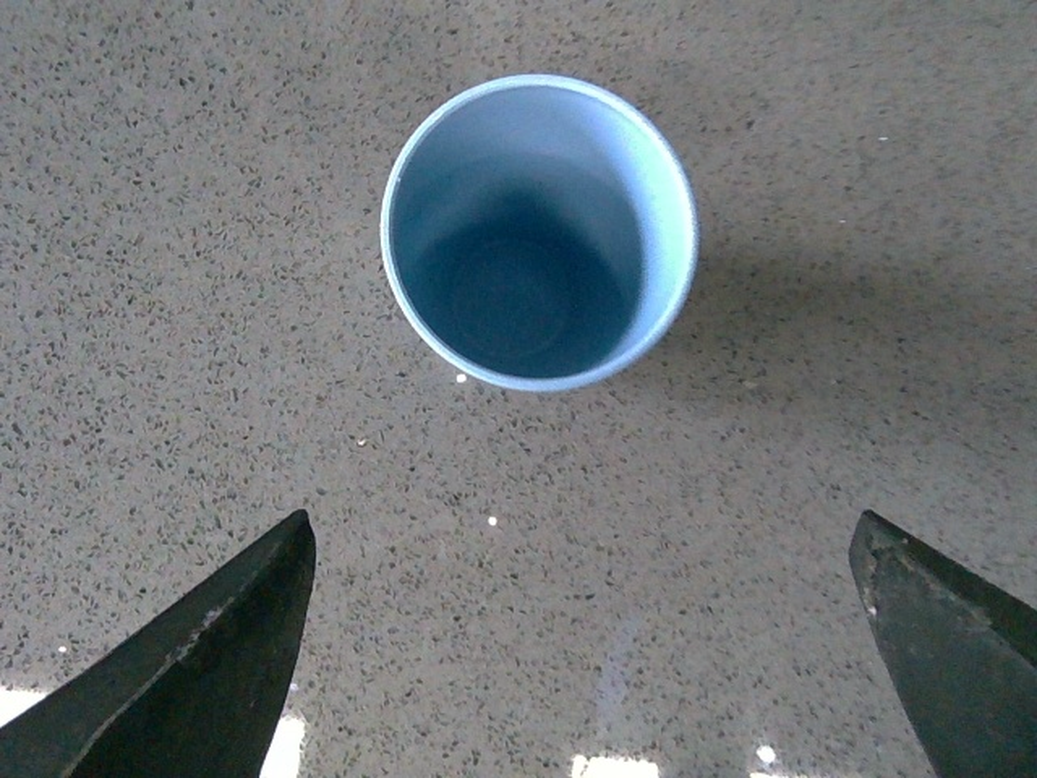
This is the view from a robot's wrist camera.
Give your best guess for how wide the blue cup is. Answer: 3.0 inches
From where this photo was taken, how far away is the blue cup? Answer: The depth is 9.5 inches.
